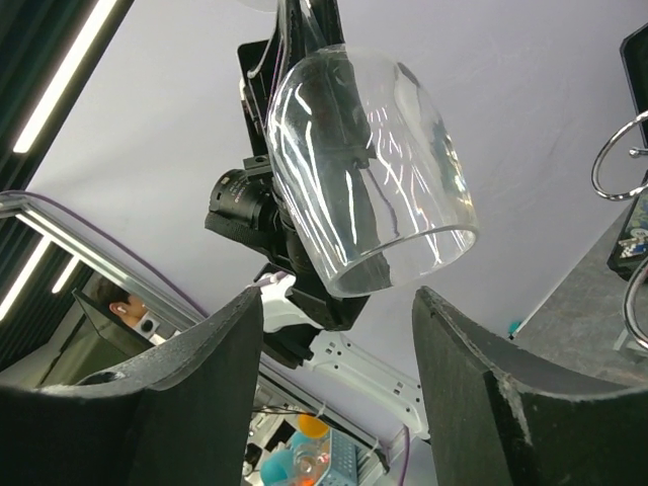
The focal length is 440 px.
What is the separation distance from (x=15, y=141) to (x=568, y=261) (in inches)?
110.39

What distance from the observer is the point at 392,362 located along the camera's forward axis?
2.993ft

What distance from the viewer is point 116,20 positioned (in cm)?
265.4

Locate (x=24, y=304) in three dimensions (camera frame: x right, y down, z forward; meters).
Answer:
(-2.629, 0.540, 3.934)

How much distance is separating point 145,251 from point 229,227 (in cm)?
60.0

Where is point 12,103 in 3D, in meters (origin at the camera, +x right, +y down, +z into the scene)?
(-1.595, -0.715, 2.299)

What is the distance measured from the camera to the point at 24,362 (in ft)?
15.774

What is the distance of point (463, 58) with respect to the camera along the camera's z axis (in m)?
0.782

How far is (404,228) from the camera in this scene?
5.02 inches

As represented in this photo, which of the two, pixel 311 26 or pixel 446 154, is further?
pixel 311 26

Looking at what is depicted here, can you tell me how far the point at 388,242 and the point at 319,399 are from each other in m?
0.852

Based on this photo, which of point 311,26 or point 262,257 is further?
point 262,257

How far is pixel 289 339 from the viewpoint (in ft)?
1.905

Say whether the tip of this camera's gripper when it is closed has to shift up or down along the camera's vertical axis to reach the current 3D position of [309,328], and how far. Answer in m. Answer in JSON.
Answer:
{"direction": "down", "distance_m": 0.098}

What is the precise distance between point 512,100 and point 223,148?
54.7cm

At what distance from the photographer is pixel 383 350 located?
2.977ft

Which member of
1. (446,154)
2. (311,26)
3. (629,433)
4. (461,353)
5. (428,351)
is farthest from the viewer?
(311,26)

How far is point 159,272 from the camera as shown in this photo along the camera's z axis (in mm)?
896

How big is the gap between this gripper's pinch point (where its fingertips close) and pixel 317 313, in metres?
0.223

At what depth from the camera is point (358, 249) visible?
0.131 m

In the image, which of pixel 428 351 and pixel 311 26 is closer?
pixel 428 351

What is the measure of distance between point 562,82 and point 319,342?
0.646 meters

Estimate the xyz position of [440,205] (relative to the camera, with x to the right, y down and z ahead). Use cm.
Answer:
(3.5, -1.1, 13.1)

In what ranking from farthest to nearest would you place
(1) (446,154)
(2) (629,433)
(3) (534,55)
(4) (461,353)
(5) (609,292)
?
1. (3) (534,55)
2. (5) (609,292)
3. (1) (446,154)
4. (4) (461,353)
5. (2) (629,433)

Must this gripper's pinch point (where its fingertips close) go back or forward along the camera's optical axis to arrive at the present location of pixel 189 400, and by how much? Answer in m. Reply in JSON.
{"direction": "back", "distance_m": 0.072}

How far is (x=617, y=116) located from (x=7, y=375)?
5.572 m

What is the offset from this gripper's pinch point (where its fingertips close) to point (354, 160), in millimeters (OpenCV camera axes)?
(5, -43, -13)
